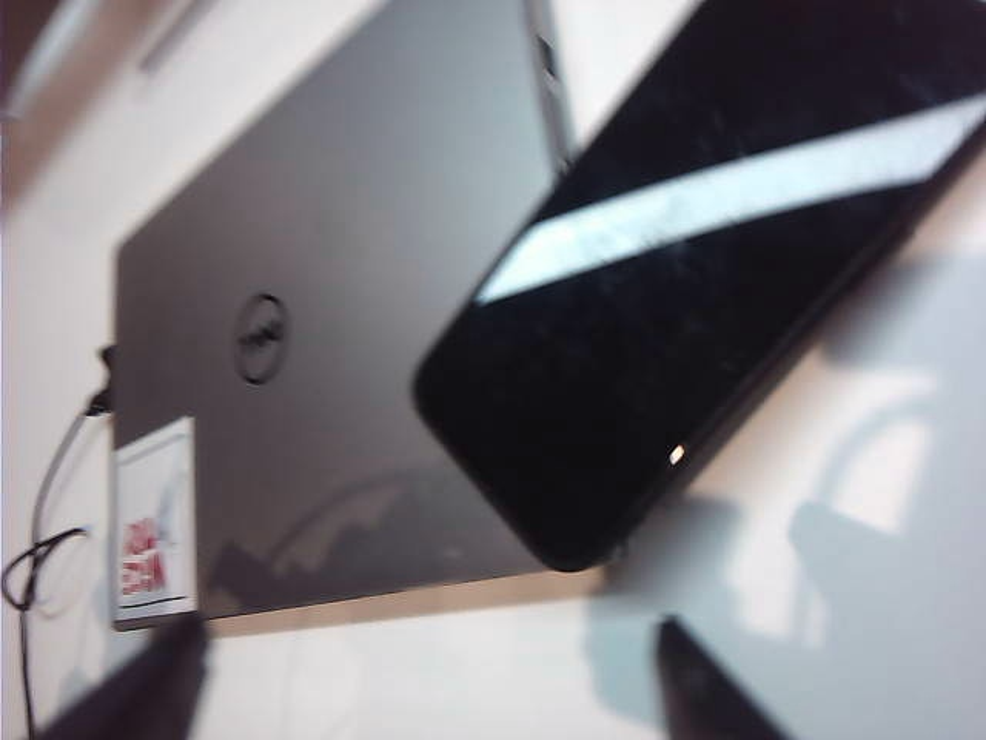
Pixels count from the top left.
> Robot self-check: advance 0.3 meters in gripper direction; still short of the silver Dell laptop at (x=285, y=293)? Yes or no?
no
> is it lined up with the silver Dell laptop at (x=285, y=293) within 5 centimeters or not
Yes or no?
no
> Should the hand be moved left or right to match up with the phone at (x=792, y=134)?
right
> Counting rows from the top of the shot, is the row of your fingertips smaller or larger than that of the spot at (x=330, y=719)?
smaller
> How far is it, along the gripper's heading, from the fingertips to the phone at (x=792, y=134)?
approx. 4.4 inches
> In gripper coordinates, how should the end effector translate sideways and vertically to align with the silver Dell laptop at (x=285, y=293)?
left by 3.5 inches, down by 1.9 inches
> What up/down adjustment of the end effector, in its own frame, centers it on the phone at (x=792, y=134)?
up by 1.6 inches
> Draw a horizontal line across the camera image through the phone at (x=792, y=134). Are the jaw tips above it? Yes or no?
no
